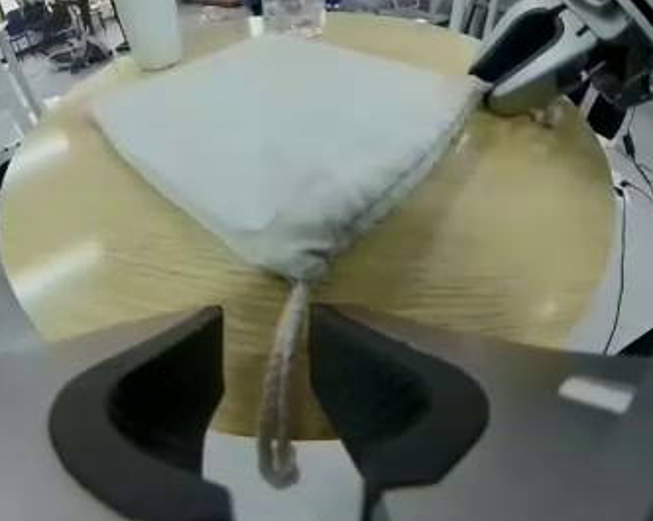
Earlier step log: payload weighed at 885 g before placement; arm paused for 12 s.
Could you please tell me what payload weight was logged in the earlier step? 885 g
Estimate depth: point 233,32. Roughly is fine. Along the camera's viewing axis, point 233,32 is 314 millimetres out.
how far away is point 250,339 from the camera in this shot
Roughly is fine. The distance from the camera to point 250,339 comes out to 125 millimetres.
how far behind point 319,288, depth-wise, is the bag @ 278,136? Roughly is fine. Compared with point 319,288, the bag @ 278,136 is farther from the lens by 39 millimetres.
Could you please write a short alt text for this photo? A pale, cushion-like item with a cord loop lies on a round wooden table between robot grippers.
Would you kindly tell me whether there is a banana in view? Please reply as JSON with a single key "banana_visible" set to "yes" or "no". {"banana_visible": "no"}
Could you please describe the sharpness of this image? Somewhat soft and blurry
